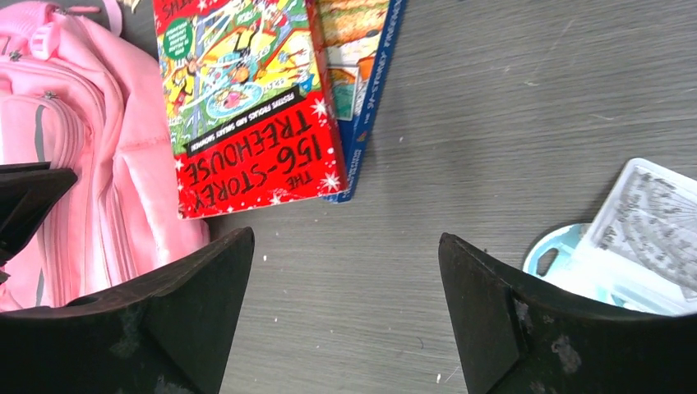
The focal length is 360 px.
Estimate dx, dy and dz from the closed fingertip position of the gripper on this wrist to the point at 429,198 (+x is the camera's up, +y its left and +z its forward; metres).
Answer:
(0.017, -0.064, 0.124)

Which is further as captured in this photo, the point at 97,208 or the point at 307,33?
the point at 97,208

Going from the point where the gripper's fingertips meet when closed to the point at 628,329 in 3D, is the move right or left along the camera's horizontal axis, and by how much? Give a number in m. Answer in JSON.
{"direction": "right", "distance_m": 0.041}

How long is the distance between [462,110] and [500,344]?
0.659 ft

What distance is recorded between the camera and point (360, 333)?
0.311 metres

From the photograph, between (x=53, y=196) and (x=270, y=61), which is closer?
(x=270, y=61)

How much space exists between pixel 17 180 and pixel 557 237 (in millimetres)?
386

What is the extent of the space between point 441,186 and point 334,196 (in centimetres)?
8.2

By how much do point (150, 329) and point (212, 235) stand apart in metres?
0.311

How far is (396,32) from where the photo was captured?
262 millimetres

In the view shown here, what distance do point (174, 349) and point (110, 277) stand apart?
0.852 ft

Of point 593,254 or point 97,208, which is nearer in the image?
point 593,254

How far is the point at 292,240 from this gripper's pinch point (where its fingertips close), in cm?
18.8

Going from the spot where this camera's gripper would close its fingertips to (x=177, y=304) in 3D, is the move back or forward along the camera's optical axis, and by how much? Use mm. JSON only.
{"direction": "back", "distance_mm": 64}

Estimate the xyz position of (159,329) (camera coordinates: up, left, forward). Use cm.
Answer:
(-2.9, 4.2, 7.8)

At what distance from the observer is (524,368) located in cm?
7.6

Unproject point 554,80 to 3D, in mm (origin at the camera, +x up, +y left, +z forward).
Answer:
(78, -134, 231)

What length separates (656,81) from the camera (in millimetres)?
210

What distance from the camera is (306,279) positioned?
0.328m

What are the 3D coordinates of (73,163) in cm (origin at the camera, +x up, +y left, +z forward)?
(2.9, 23.2, 29.4)

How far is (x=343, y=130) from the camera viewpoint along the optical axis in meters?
0.263

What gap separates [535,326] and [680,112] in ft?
0.723

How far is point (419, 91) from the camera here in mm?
267

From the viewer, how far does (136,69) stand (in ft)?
1.011

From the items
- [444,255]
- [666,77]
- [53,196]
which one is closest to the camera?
[444,255]

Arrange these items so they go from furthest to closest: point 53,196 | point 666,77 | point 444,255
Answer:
1. point 53,196
2. point 666,77
3. point 444,255

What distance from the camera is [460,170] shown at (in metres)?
0.261
